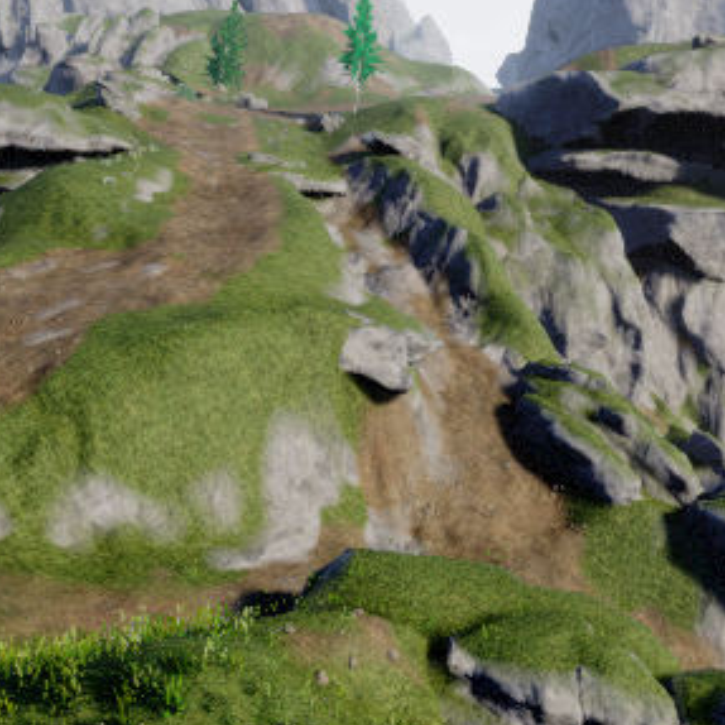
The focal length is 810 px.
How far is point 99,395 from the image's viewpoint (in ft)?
90.4

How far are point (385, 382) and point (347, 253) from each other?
1716 cm

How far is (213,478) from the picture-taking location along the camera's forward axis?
28.3m

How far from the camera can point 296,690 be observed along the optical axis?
1683cm

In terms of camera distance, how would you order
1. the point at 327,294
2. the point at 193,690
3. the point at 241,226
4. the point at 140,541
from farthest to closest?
the point at 241,226
the point at 327,294
the point at 140,541
the point at 193,690

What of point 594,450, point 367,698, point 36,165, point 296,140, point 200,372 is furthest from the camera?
point 296,140

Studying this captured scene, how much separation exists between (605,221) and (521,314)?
803 inches

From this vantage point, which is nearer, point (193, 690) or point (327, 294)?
point (193, 690)

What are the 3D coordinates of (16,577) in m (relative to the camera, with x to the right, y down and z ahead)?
(-9.78, 5.96, 23.21)

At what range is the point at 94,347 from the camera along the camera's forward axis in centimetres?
2902

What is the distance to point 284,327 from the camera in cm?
3146

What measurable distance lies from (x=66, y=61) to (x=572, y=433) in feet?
197

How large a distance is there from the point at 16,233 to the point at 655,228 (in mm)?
46537

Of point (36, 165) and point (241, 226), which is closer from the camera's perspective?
point (241, 226)

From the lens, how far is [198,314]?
31491mm

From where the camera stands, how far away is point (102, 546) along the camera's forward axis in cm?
2561

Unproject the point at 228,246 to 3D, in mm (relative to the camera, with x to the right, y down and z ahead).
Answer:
(-6706, -5881, 39705)

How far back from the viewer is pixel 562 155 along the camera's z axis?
213 ft

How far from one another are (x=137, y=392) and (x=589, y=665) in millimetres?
16626

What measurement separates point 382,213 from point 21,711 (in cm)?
4277

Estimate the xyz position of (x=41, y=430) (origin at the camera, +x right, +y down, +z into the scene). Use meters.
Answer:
(-10.55, 2.15, 26.59)

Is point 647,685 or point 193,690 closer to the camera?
point 193,690

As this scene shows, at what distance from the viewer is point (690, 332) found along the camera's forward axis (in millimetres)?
63095
